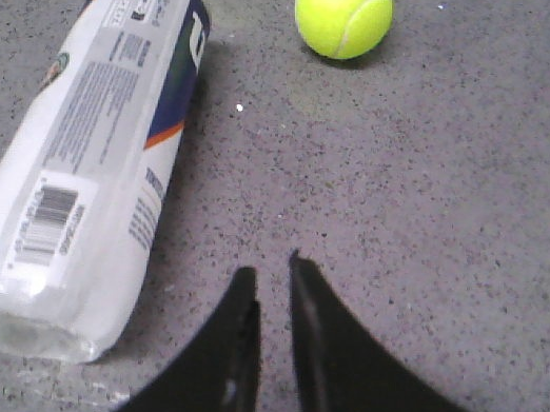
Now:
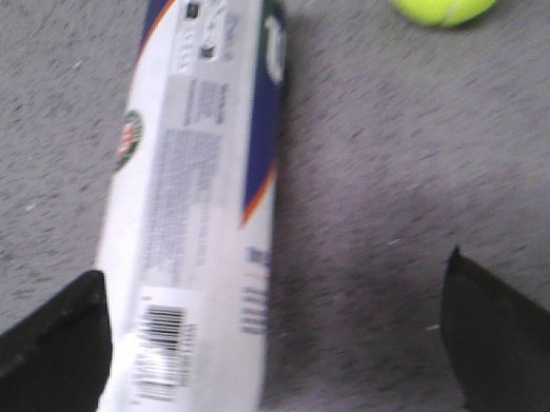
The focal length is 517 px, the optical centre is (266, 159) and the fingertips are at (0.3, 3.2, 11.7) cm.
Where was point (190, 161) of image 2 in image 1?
[106, 86]
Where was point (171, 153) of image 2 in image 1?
[90, 78]
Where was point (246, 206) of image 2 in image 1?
[152, 136]
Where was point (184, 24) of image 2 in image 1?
out of view
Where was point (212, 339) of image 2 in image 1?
[99, 224]
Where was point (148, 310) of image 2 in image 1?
[43, 188]
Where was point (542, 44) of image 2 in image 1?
[412, 85]
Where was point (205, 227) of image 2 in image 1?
[112, 136]
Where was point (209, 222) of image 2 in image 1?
[115, 134]
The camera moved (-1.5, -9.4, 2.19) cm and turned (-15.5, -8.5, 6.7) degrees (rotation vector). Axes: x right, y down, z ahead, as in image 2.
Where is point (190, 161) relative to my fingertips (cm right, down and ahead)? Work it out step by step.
Same point in image 1: (106, 86)
Lens distortion: small
With the camera's turn undone = (106, 86) rotated by (15.5, 8.5, -6.7) degrees = (163, -44)
Parallax in y = -44 − 161 = -205 px
Pixels from centre = -44 − 159 = -203 px
Depth = (focal length × move down − pixels from centre × move ahead) ÷ parallax = (517 × (-9.4) − (-203) × 2.19) ÷ (-205) = (-4859.8 − (-444.57)) ÷ (-205) = -4415.23 ÷ (-205) = 21.5 cm
Right of the camera = (x − centre x) × depth ÷ focal length = (190 − 266) × 21.5 ÷ 517 = -3.2 cm
Down from the camera = (y − centre y) × depth ÷ focal length = (161 − 159) × 21.5 ÷ 517 = 0.1 cm
From the fingertips = (right, down, depth) − fingertips = (-3.2, 0.1, 21.5) − (0.3, 3.2, 11.7) = (-3.5, -3.1, 9.8) cm
Between the fingers? no
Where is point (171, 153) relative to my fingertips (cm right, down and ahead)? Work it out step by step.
Same point in image 1: (90, 78)
Lens distortion: small
With the camera's turn undone = (90, 78) rotated by (15.5, 8.5, -6.7) degrees = (145, -50)
Parallax in y = -50 − 153 = -203 px
Pixels from centre = -50 − 159 = -209 px
Depth = (focal length × move down − pixels from centre × move ahead) ÷ parallax = (517 × (-9.4) − (-209) × 2.19) ÷ (-203) = (-4859.8 − (-457.71)) ÷ (-203) = -4402.09 ÷ (-203) = 21.7 cm
Right of the camera = (x − centre x) × depth ÷ focal length = (171 − 266) × 21.7 ÷ 517 = -4.0 cm
Down from the camera = (y − centre y) × depth ÷ focal length = (153 − 159) × 21.7 ÷ 517 = -0.3 cm
From the fingertips = (right, down, depth) − fingertips = (-4.0, -0.3, 21.7) − (0.3, 3.2, 11.7) = (-4.3, -3.5, 10.0) cm
Between the fingers? no
